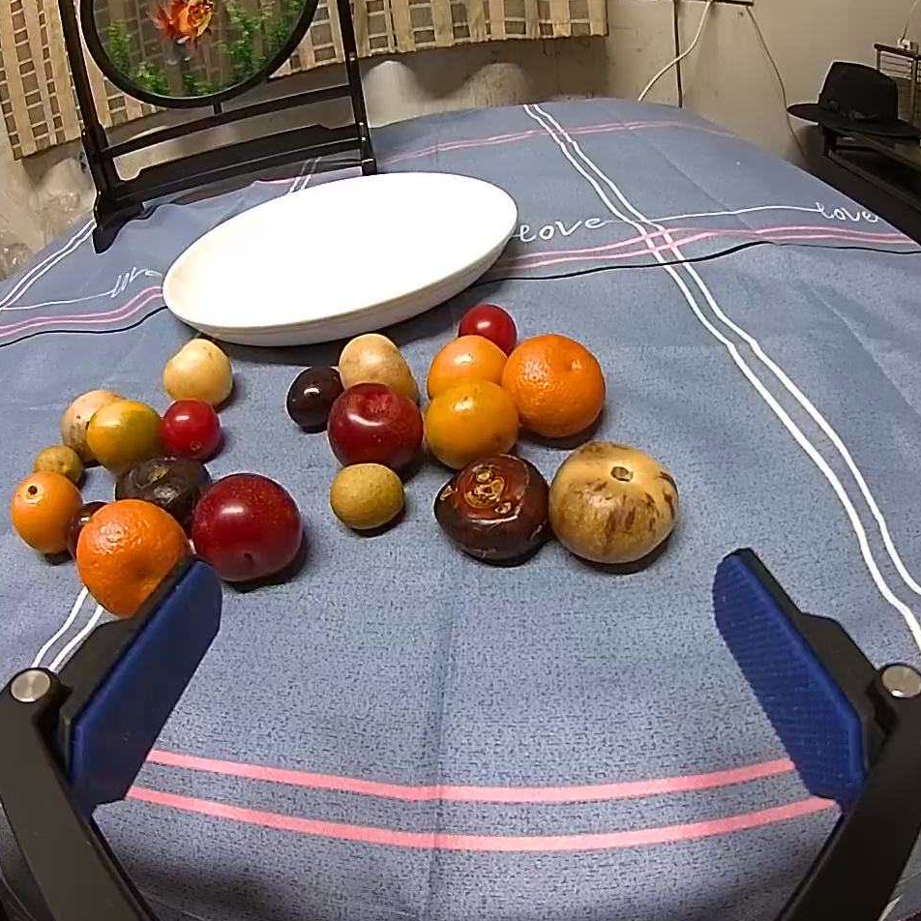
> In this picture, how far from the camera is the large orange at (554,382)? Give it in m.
Around 0.243 metres.
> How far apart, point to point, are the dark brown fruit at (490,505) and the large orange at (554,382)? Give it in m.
Close to 0.064 metres.
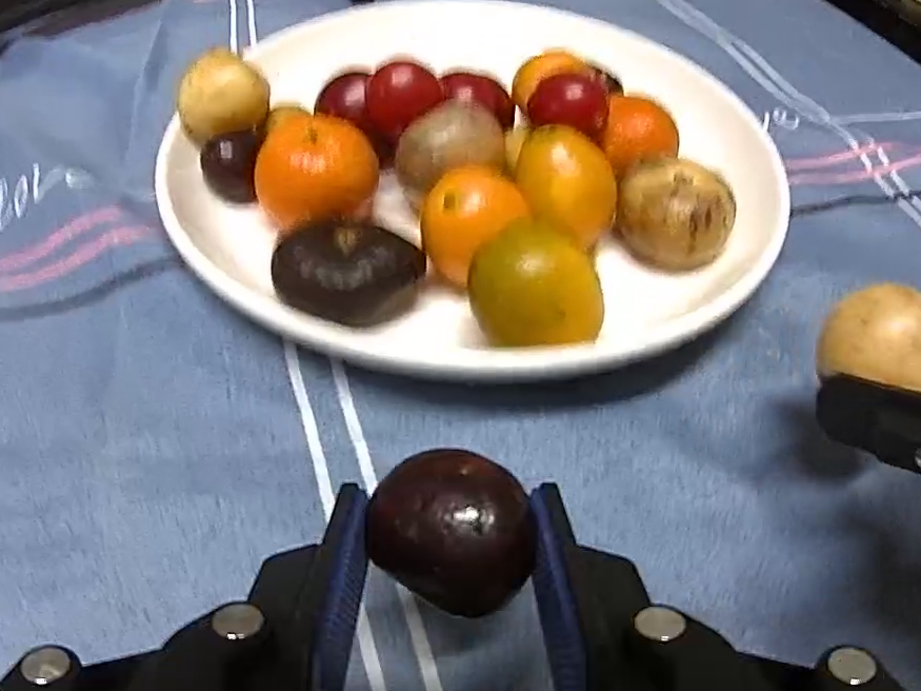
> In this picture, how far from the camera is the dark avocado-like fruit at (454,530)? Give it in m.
Around 0.105 metres.
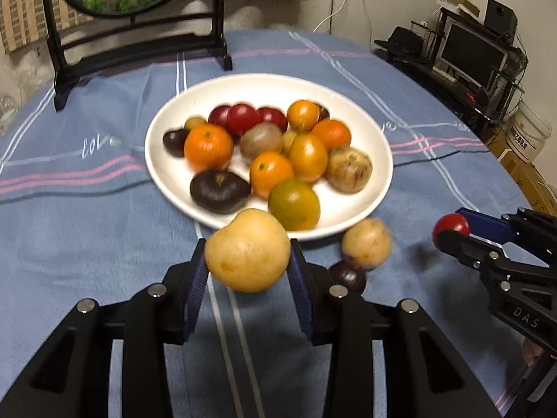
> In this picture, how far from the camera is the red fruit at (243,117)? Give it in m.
Around 0.217 metres.
